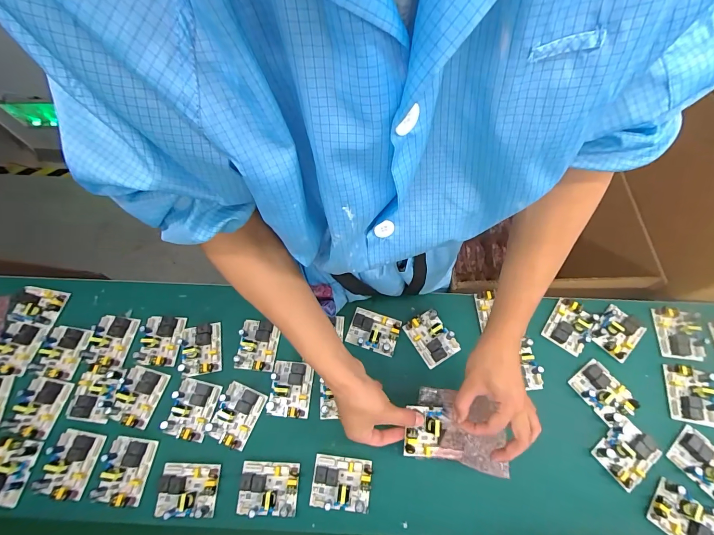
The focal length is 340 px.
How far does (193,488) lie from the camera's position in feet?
1.550

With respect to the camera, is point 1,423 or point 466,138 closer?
point 466,138

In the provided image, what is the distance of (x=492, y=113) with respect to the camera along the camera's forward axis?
0.226 meters

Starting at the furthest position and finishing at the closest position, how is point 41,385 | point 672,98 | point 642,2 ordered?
point 41,385, point 672,98, point 642,2

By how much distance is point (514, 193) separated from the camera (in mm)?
271

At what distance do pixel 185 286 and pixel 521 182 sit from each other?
1.903 feet

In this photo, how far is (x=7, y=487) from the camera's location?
0.473 meters

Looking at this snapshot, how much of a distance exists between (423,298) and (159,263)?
146.3cm

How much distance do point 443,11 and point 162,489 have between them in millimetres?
608

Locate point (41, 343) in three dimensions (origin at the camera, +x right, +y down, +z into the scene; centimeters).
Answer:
(-53.5, 12.9, 57.0)

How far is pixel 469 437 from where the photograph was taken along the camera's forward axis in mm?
438

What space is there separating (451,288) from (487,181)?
0.355 metres

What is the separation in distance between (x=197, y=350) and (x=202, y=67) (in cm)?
47.2

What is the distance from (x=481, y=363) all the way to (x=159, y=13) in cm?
42.3

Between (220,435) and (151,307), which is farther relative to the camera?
(151,307)

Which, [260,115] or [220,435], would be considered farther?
[220,435]

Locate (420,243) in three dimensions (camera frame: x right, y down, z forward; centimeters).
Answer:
(6.3, -2.4, 33.6)

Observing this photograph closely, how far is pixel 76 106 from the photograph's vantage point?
0.799 feet

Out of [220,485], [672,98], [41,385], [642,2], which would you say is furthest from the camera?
[41,385]

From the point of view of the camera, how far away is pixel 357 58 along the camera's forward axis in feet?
0.558

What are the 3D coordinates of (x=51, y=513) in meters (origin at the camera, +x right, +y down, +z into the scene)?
(-0.446, 0.359, 0.491)

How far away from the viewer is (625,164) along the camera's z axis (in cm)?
29.6

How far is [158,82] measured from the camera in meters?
0.175
